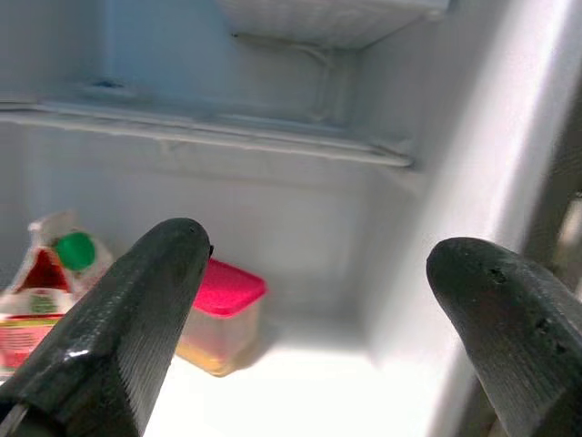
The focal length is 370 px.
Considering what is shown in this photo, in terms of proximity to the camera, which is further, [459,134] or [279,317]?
[279,317]

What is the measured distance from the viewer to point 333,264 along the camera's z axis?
387 millimetres

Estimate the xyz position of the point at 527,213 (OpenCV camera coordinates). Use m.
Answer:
(0.110, -0.001, 0.169)

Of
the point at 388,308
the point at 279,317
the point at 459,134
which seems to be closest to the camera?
the point at 459,134

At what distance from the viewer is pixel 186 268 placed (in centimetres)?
8.8

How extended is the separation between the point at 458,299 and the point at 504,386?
2.0 cm

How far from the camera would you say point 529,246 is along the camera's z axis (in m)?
0.169

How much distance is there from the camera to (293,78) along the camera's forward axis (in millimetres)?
455

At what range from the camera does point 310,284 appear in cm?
39.3

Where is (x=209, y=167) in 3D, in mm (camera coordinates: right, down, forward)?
(-79, -47, 361)

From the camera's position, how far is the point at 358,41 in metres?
0.381

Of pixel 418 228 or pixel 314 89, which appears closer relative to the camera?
pixel 418 228

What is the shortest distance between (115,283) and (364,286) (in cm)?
32.2

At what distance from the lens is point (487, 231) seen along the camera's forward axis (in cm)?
18.7

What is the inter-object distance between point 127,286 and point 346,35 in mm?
361

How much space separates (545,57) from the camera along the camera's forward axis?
16.2cm

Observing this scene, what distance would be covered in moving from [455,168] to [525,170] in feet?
0.188

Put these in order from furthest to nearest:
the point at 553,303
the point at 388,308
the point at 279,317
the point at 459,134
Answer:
the point at 279,317
the point at 388,308
the point at 459,134
the point at 553,303

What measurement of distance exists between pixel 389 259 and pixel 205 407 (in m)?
0.182

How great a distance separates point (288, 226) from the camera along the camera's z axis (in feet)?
1.243

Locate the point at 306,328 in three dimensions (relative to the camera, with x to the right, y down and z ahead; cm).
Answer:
(1.7, 11.4, 36.9)

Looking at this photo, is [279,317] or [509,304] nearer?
[509,304]
